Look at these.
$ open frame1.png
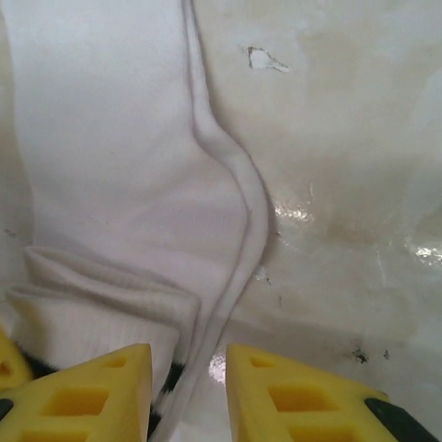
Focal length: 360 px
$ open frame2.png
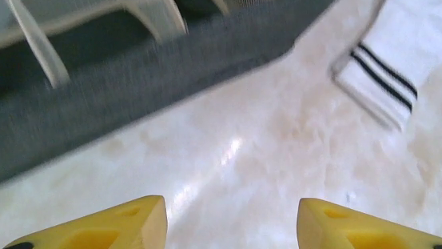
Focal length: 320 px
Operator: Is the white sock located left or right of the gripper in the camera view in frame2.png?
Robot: right
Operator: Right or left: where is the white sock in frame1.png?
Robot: left
